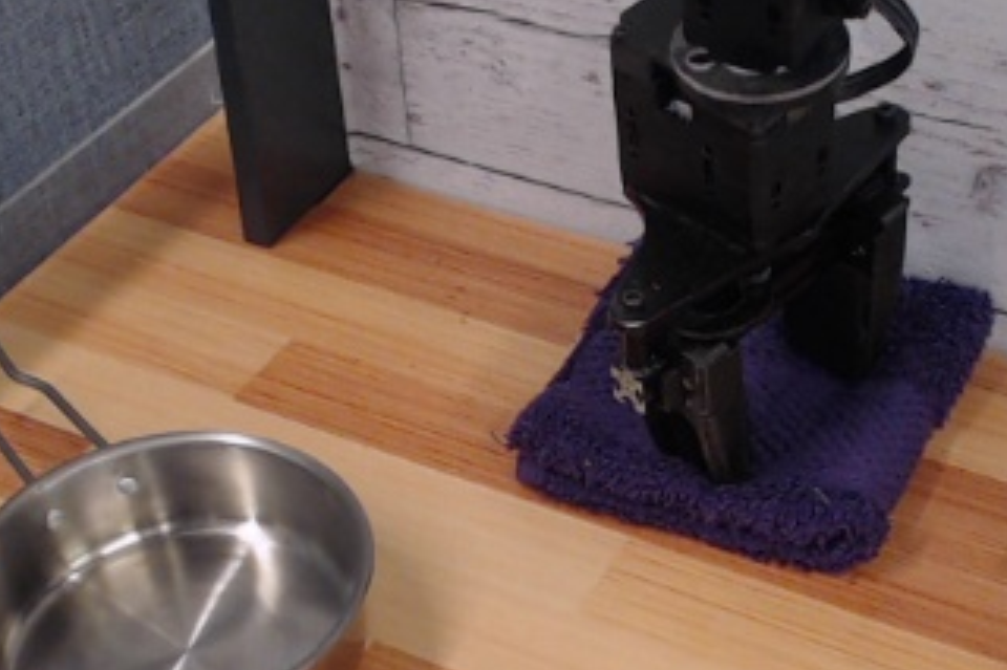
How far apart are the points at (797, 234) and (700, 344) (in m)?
0.035
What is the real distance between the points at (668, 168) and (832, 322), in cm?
8.0
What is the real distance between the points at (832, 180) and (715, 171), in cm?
3.1
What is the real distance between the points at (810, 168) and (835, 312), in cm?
7.0
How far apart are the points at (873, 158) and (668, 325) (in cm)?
7.0
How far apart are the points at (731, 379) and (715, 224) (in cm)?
3.7
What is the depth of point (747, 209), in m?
0.442
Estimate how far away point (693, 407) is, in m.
0.457
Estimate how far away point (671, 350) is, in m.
0.450
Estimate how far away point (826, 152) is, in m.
0.447
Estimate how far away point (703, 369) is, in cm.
44.8
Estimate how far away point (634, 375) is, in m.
0.450
